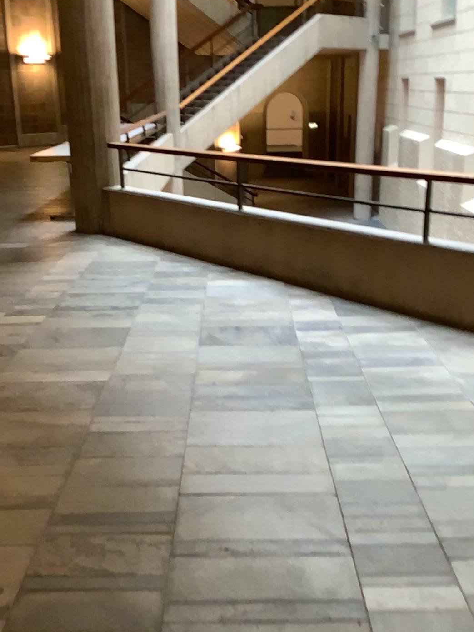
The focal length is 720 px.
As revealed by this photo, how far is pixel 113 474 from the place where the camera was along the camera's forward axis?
2907mm

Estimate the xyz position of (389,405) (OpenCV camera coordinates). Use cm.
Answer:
(74, 43, 350)

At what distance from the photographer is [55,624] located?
2.11 metres

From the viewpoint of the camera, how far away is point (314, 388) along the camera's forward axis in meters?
3.71

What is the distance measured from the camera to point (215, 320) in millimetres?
4747

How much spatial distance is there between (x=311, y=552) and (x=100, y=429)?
4.15 feet

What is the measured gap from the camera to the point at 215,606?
2.17 m

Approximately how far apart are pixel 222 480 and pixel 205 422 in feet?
1.71

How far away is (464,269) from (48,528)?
2976 mm

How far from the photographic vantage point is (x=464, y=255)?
4.44 m

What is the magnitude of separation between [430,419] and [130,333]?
198 centimetres

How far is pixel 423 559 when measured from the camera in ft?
7.80

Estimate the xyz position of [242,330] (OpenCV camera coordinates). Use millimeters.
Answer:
(39, 92, 4557)

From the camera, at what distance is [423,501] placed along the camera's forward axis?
2700mm

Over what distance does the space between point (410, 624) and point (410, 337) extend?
8.17 feet

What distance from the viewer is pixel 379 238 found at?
15.9 feet

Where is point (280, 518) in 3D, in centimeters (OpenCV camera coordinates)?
(16, 73, 261)
